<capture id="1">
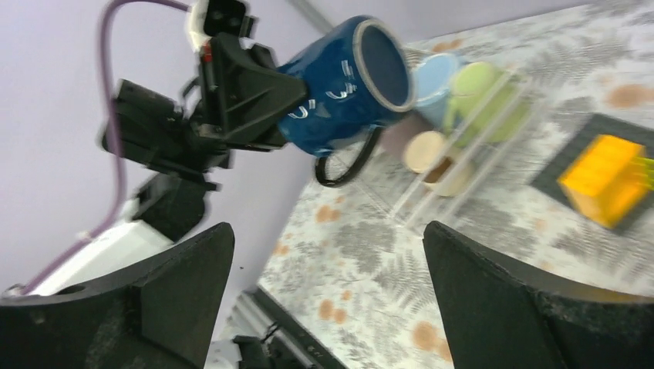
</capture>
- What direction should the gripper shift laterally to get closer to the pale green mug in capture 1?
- Right.
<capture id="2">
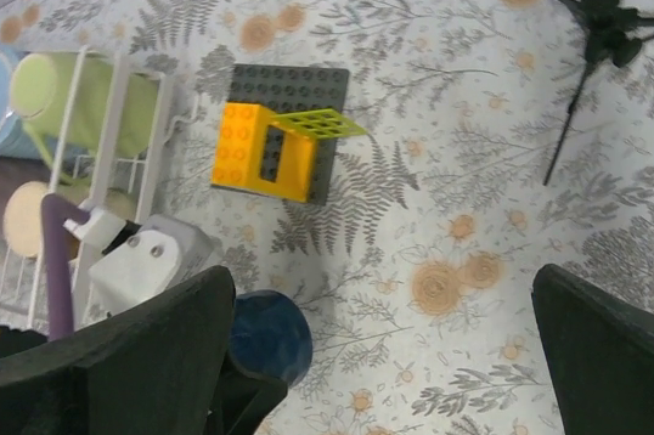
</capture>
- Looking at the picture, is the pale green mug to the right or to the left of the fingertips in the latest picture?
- Left.
